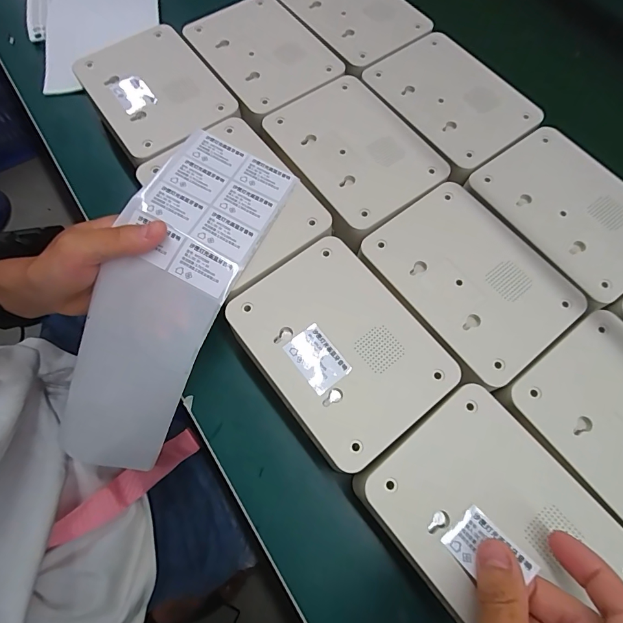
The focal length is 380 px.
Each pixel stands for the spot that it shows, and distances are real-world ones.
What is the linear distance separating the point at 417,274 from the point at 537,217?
10.8 cm

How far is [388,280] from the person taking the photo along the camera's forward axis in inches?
10.72

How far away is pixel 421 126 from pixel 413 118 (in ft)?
0.034

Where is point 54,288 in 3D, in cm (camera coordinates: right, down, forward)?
(-18.2, -1.6, 26.6)

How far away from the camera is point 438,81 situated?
13.22 inches

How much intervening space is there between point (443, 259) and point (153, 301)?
212 mm

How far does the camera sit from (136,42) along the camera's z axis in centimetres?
35.2

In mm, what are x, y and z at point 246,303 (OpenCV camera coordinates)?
(-46, -6, 265)

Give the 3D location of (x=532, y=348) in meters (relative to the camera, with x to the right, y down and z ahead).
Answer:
(0.150, 0.025, 0.257)

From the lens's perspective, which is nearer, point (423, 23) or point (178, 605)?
point (423, 23)

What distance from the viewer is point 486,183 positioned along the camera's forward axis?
0.991ft

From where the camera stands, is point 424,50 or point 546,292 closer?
point 546,292

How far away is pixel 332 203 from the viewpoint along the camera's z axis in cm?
29.5

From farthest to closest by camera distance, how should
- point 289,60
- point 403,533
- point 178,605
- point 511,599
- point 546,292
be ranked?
point 178,605
point 289,60
point 546,292
point 403,533
point 511,599

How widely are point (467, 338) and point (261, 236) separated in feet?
0.535

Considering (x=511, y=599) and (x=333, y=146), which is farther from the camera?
(x=333, y=146)

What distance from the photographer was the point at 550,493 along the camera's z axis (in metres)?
0.225

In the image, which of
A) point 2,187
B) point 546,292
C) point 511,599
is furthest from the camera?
point 2,187

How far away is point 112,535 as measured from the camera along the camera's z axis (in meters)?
0.365

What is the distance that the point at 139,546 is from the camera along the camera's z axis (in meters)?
0.370

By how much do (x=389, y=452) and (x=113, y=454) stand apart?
22.6 cm

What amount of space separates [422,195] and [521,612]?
0.856 feet

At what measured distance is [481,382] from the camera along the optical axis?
249mm
